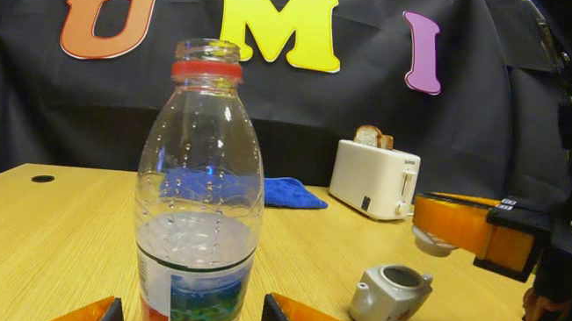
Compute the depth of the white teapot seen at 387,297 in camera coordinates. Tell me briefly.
184 millimetres, roughly.

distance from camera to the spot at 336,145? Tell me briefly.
Roughly 715 millimetres from the viewpoint.

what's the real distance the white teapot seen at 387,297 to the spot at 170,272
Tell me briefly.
Estimated: 172 millimetres.

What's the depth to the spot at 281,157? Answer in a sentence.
That's 686 millimetres.

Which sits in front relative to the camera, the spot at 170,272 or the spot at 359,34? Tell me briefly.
Should be the spot at 170,272.

